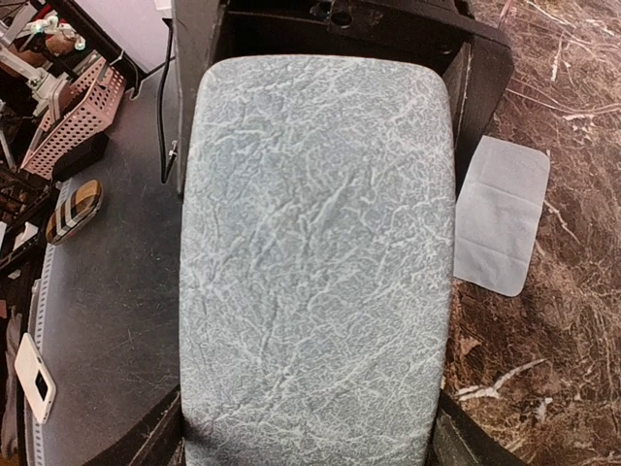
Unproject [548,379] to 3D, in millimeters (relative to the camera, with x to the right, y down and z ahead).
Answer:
(178, 105, 178)

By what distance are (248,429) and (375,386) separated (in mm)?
32

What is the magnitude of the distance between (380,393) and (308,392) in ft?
0.06

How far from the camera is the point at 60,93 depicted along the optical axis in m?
0.58

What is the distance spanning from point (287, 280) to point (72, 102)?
0.84m

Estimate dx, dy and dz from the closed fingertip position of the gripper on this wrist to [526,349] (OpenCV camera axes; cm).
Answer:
(16.3, 3.2, 10.0)

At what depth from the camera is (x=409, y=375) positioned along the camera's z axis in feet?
0.22

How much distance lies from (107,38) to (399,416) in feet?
2.43

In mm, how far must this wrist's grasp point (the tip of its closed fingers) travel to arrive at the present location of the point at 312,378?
31

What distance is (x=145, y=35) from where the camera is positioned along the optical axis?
0.54 m

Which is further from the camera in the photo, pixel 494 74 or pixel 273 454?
pixel 494 74

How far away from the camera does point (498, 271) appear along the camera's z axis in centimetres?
22.4

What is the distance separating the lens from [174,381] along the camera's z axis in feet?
0.96

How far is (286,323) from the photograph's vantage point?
0.234ft

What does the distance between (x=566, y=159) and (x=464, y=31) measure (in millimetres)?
231

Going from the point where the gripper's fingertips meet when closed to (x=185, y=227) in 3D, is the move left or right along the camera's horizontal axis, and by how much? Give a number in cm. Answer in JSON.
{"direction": "left", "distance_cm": 2.8}

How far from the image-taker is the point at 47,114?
65.4 centimetres

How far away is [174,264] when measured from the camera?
0.35m

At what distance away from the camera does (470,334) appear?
216mm

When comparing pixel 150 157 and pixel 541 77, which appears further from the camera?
pixel 150 157

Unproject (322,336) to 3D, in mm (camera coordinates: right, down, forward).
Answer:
(5, 22, 70)

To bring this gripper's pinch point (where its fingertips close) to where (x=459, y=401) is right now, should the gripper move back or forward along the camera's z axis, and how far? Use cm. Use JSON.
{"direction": "forward", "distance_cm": 10.6}

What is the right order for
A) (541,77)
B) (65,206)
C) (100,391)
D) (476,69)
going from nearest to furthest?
(476,69) < (541,77) < (100,391) < (65,206)

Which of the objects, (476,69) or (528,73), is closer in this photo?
(476,69)

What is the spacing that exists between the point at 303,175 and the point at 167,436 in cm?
7.4

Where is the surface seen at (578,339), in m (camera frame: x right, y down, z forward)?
(0.205, 0.078, 0.178)

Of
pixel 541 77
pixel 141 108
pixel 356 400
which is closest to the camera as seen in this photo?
pixel 356 400
